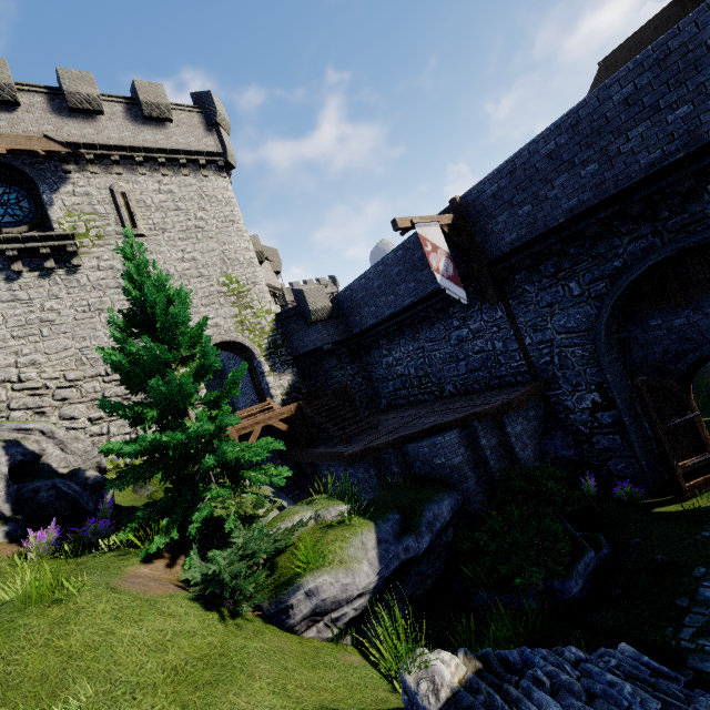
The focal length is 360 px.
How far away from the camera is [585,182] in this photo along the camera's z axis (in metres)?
9.55

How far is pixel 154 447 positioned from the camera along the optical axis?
25.8 ft

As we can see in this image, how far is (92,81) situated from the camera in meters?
16.4

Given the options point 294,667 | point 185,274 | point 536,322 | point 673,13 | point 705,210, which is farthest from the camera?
point 673,13

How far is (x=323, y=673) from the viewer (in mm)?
5199

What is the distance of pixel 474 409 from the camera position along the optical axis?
11211 mm

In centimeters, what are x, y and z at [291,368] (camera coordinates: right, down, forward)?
(-344, 75, 1916)

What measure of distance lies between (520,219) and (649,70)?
4.05 m

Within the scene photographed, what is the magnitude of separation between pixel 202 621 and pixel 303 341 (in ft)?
48.3

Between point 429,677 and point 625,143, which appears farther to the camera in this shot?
point 625,143

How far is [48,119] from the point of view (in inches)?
611

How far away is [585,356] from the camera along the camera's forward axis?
11133mm

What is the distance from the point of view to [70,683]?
4090mm

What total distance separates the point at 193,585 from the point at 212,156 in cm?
2031

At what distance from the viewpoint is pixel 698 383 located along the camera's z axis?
1720cm

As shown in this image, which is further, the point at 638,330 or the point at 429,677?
the point at 638,330

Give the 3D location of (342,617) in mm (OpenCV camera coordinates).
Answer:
(-227, 4665, 6312)

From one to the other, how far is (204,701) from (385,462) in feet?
26.3

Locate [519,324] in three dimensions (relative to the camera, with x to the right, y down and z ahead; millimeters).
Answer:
(5826, -1079, 12555)

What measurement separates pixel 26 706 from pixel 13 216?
18.4 m

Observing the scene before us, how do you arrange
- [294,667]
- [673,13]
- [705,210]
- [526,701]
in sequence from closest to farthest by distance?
[526,701]
[294,667]
[705,210]
[673,13]

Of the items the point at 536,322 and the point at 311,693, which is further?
the point at 536,322

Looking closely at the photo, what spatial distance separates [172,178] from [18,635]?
63.7 ft
